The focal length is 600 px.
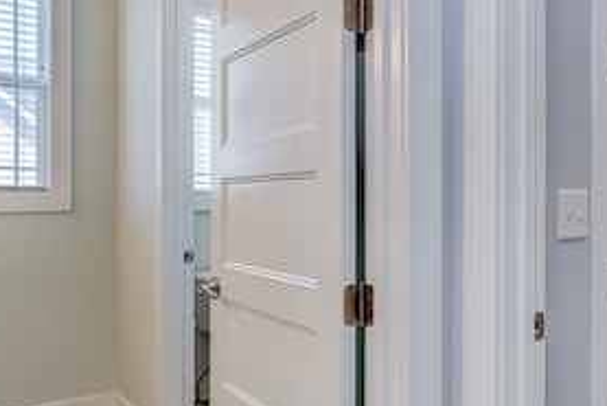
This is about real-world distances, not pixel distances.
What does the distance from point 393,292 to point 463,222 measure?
0.21 m

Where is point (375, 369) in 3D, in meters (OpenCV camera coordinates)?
(0.15, 0.34, 1.21)

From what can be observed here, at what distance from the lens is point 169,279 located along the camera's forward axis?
110 inches

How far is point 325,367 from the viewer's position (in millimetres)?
1277

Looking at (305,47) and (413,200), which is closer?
(413,200)

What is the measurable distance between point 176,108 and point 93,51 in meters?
0.84

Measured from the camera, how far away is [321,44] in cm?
132

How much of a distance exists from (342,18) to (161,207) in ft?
5.66

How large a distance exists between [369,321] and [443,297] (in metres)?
0.16

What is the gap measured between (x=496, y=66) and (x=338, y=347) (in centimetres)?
65

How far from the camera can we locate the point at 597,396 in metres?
1.37

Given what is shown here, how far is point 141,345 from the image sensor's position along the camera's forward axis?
3028 millimetres

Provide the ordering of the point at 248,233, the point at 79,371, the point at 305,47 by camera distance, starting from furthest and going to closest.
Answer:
1. the point at 79,371
2. the point at 248,233
3. the point at 305,47

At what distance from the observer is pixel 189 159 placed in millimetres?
2831

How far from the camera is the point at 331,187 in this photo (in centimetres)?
125

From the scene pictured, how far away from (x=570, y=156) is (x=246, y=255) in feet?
2.91

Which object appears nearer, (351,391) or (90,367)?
(351,391)

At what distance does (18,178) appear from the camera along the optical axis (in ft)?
10.6

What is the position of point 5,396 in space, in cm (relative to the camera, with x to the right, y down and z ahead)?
(-137, 93, 318)

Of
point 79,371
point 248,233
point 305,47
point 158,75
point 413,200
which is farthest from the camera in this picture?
point 79,371

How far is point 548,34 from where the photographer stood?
1.29 metres

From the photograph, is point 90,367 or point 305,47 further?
point 90,367

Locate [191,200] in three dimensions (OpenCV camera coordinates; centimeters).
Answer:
(-47, -1, 283)
